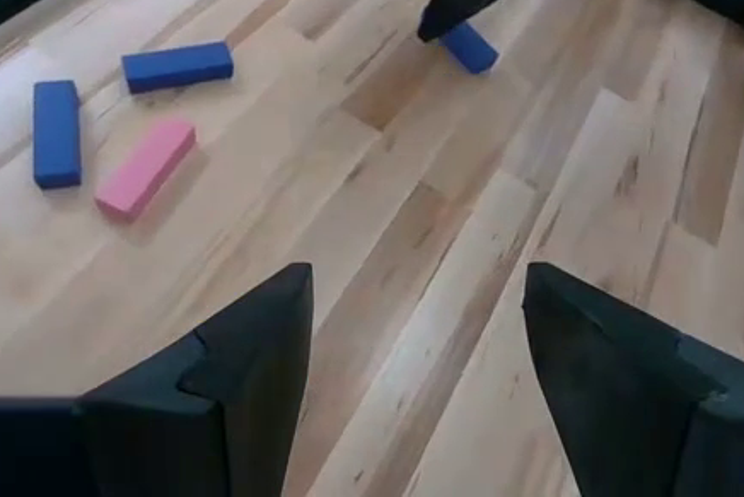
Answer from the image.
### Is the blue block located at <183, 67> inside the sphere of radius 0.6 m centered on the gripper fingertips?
yes

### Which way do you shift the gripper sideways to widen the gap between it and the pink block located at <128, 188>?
right

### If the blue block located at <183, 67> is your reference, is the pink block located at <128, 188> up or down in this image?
down

